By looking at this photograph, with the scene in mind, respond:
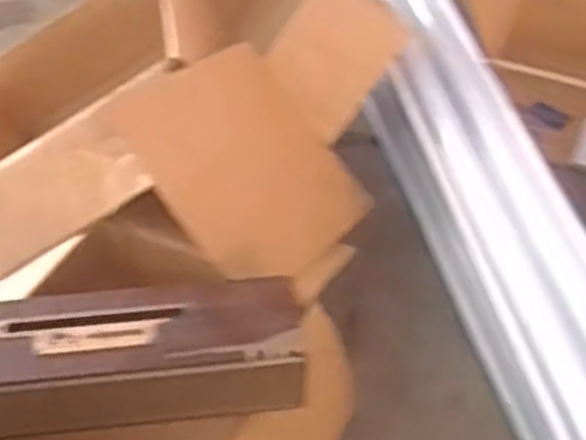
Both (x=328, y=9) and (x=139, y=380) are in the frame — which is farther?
(x=328, y=9)

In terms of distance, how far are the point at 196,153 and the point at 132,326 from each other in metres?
0.263

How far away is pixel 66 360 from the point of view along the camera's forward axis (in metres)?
0.827

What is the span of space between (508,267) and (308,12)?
402 mm

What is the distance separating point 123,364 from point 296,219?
0.302 metres

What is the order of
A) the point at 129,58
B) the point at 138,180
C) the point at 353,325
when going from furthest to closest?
1. the point at 129,58
2. the point at 353,325
3. the point at 138,180

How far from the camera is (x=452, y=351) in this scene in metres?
1.117

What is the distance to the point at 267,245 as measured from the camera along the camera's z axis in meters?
1.022

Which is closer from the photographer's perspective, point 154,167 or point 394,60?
point 154,167

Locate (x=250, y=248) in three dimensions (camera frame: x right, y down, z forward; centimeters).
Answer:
(-4.6, 3.1, 100.9)

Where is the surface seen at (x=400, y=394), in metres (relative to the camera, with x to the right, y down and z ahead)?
(0.126, 0.205, 1.088)

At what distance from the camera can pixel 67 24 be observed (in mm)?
1249

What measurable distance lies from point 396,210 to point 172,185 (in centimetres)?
36.4

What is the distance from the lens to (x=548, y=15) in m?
1.573

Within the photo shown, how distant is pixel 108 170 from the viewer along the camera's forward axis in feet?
3.452

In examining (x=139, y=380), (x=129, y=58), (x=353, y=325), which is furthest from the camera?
(x=129, y=58)

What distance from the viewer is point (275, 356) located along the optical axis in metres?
0.836

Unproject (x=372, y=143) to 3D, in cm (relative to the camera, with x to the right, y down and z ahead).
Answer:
(12.0, -11.5, 141.5)

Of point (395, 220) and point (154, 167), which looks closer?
point (154, 167)

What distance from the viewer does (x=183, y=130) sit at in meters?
1.052

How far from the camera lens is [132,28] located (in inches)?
49.36

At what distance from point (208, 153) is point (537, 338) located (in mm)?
407

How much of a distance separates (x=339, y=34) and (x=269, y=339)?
463 mm
